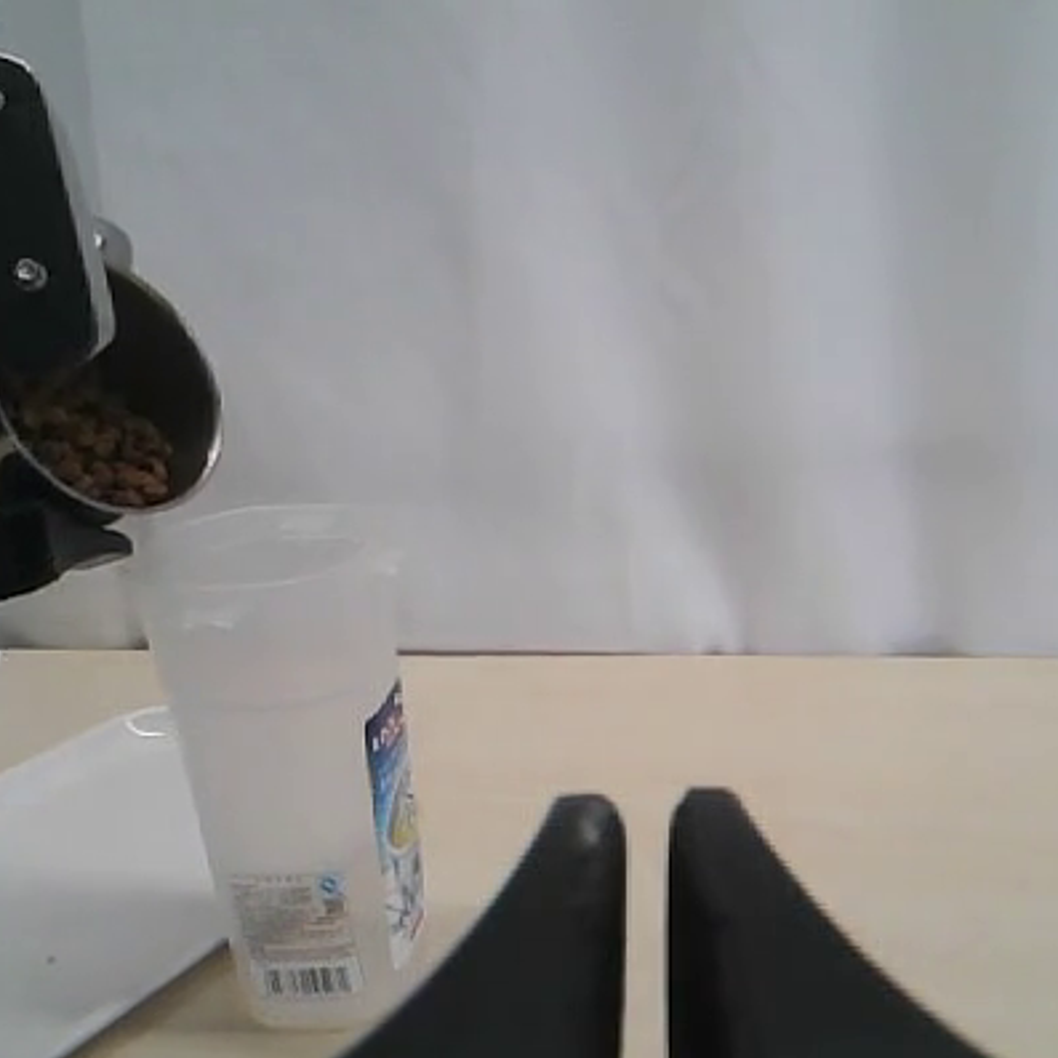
Measured horizontally, which side edge of the photo is a shorter distance from the container at 270,606: right or left? Answer in JSON.
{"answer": "left"}
Would turning the camera to the left make the container at 270,606 drift toward the edge of the frame? Answer in JSON.
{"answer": "no"}
